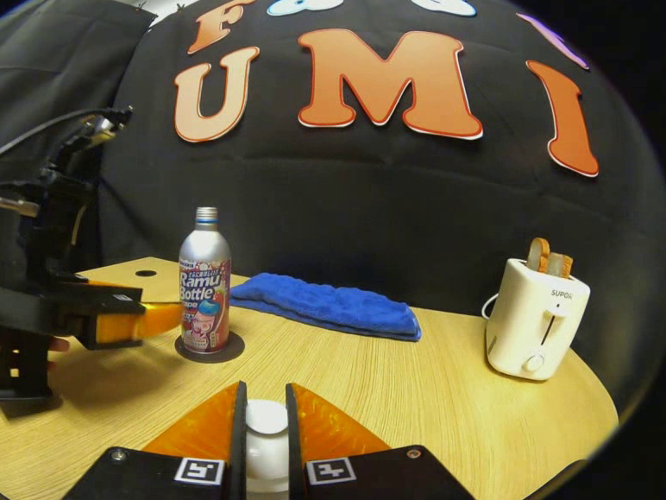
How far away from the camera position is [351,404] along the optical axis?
245mm

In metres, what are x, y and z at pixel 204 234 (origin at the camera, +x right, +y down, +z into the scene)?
(-0.138, -0.021, 0.273)

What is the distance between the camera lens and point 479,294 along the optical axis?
512 millimetres

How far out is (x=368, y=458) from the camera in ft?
0.225

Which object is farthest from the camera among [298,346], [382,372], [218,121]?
[218,121]

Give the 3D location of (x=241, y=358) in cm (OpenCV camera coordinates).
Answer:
(-10.8, 15.4, 30.3)

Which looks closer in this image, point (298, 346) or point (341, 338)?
point (298, 346)

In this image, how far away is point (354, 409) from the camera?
23.7 centimetres

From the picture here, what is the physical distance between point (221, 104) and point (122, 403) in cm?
72.4

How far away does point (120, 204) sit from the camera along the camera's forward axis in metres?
0.717

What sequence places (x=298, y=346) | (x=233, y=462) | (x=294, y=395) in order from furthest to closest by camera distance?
1. (x=298, y=346)
2. (x=294, y=395)
3. (x=233, y=462)

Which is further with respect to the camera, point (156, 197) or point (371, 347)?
point (156, 197)

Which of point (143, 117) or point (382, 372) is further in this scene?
point (143, 117)

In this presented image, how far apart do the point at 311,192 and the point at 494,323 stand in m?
0.445

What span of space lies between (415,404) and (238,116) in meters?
0.703

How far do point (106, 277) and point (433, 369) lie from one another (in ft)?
2.275

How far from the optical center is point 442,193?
18.91 inches

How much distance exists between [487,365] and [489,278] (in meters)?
0.214

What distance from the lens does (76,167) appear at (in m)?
0.572

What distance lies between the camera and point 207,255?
10.49 inches

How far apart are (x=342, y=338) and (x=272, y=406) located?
0.308 metres

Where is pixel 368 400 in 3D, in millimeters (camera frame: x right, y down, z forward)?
(49, 179, 256)

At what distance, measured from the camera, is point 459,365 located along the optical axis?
34.2 cm
